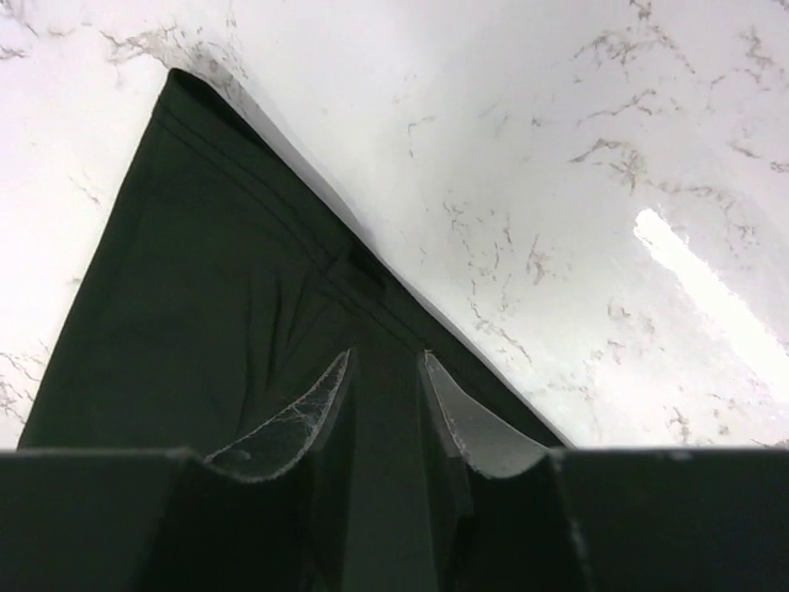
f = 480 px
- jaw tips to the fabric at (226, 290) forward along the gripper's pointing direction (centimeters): 6
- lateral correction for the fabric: left
